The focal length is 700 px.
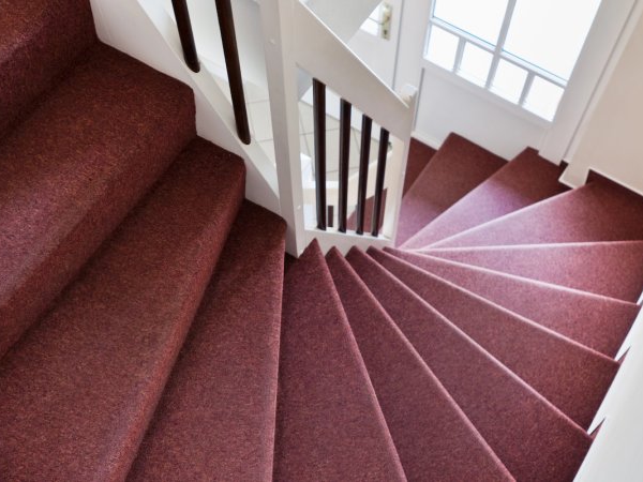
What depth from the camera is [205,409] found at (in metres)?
1.74

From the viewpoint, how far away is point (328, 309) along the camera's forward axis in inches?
85.3

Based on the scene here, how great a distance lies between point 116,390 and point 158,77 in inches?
33.1

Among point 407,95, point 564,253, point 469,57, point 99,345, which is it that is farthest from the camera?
point 469,57

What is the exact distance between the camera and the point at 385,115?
2.18 meters

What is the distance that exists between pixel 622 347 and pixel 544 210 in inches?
44.6

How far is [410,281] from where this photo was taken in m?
2.77

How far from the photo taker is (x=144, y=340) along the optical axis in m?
1.67

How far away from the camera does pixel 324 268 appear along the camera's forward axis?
2303 millimetres

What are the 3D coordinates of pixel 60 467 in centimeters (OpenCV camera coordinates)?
(-55, 47, 145)

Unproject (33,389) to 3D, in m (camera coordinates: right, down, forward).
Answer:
(-0.64, 0.33, 1.54)

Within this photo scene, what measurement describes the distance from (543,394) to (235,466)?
1.26m

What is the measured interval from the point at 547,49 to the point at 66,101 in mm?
2660

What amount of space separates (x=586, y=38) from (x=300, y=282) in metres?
2.03

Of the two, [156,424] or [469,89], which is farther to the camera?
[469,89]

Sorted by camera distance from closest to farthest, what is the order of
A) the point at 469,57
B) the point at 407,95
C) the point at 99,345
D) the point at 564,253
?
1. the point at 99,345
2. the point at 407,95
3. the point at 564,253
4. the point at 469,57

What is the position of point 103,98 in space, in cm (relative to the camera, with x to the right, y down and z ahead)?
(-57, -38, 182)

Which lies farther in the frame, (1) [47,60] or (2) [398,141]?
(2) [398,141]

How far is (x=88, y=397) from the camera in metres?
1.56

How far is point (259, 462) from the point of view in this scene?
5.51ft

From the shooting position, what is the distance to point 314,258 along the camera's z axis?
2.34 metres

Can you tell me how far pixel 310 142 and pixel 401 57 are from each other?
932 millimetres

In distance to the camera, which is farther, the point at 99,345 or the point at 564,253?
the point at 564,253
